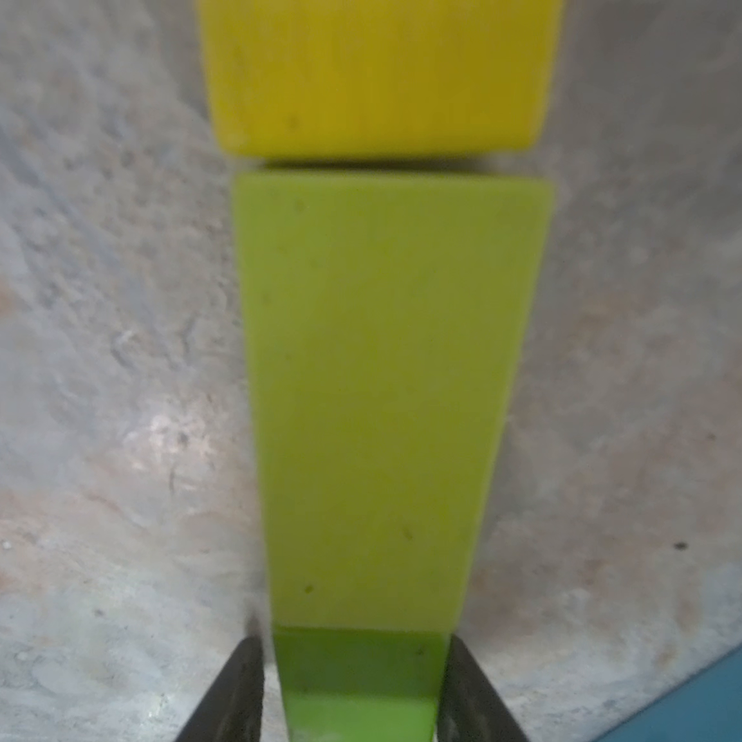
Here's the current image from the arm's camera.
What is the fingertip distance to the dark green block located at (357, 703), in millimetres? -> Around 16 mm, I'd say.
